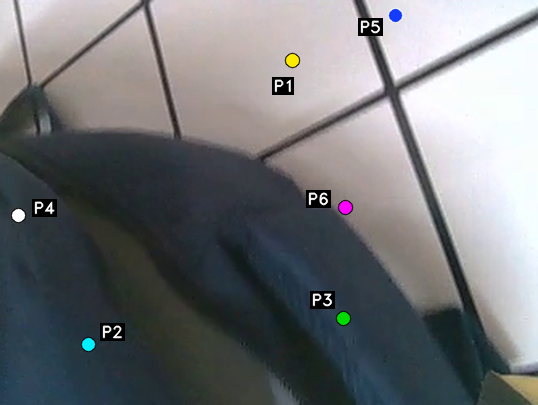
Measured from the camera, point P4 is 184 mm away.
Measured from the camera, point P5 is 228 mm away.
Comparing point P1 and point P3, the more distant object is point P1.
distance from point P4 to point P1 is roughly 123 mm
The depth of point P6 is 236 mm.
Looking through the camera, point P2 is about 167 mm away.
